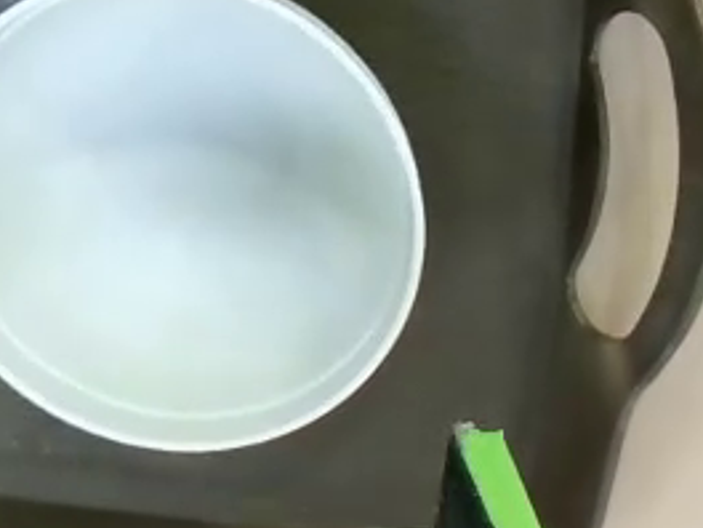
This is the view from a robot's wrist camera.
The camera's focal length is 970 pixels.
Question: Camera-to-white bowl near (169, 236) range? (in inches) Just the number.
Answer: 10.0

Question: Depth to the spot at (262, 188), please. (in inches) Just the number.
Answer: 9.9

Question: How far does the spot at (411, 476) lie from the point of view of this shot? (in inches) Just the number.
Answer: 11.6

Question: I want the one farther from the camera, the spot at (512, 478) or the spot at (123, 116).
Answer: spot at (123, 116)

